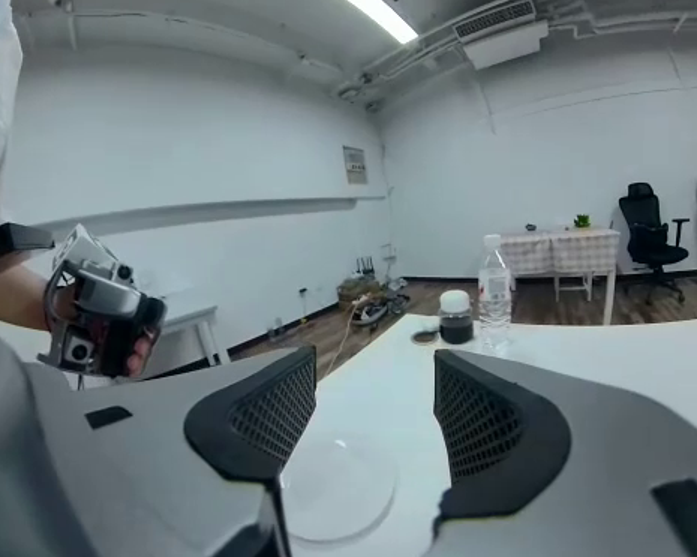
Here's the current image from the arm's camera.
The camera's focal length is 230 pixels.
the spot at (433, 165) depth estimate: 2.75 m
est. distance the spot at (338, 291) to the spot at (433, 165): 2.19 m
the spot at (441, 138)–the spot at (329, 132) distance: 1.55 m
